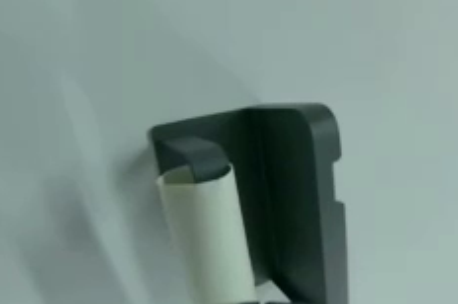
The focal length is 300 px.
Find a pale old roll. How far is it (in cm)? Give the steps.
Pixel: (208, 233)
Endpoints: (174, 242), (244, 229)
Size in the image = √((244 - 174)² + (242 - 229)²) = 71 px
Actual size ≈ 3.8 cm
Depth = focal length · actual size / size in the image = 300 · 3.8 / 71 = 16.1 cm
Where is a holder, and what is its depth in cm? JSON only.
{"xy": [293, 188], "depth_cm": 19.8}
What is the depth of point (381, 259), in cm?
29.9
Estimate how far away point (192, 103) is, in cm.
21.8
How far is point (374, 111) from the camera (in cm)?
27.0
